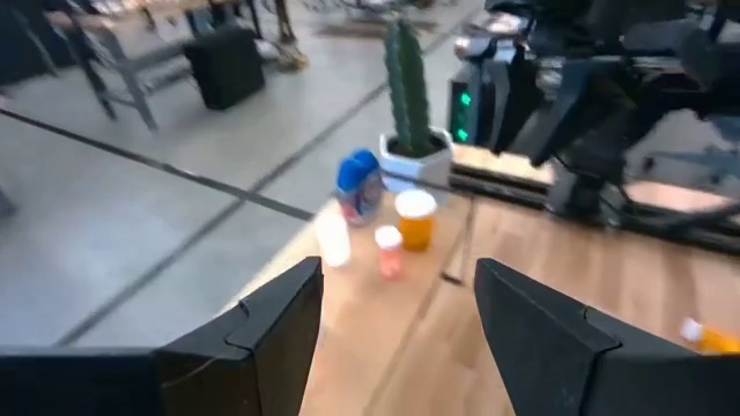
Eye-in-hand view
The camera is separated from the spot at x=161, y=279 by 1.78 m.
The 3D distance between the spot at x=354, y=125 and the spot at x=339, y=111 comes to 0.30 m.
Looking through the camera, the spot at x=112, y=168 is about 2.59 m away.
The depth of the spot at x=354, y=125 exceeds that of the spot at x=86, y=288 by 1.09 m.
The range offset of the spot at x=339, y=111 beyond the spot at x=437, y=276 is 2.62 m.
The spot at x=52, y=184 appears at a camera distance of 2.48 m.
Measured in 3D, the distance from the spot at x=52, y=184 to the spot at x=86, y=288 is 1.19 m.
